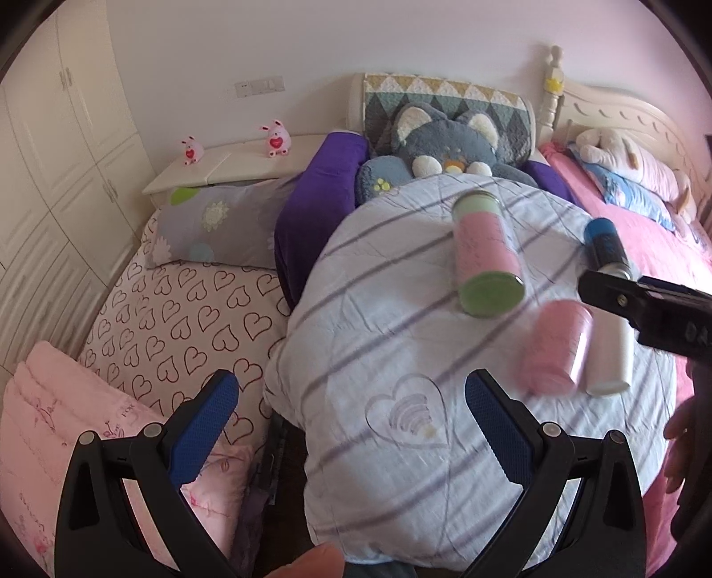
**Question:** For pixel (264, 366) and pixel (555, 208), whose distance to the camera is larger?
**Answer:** pixel (264, 366)

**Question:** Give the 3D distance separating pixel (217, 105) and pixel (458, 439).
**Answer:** ~158.0 centimeters

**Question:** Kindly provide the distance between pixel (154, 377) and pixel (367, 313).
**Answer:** ~78.5 centimeters

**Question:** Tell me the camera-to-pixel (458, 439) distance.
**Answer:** ~18.3 centimeters

